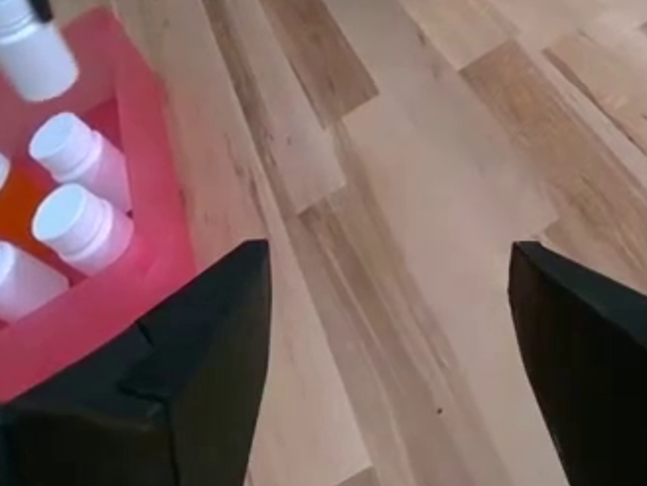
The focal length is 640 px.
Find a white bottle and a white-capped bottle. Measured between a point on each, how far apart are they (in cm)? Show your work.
White bottle: at (26, 44), depth ≈ 37.2 cm
White-capped bottle: at (83, 226), depth ≈ 34.3 cm
Gap in the image plane ≈ 11.2 cm
Depth gap = 37.2 − 34.3 = 2.9 cm
Distance = √(gap in the image plane² + depth gap²) = √(11.2² + 2.9²) = 11.6 cm
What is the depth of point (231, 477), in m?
0.082
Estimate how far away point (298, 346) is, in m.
0.322
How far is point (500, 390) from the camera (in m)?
0.268
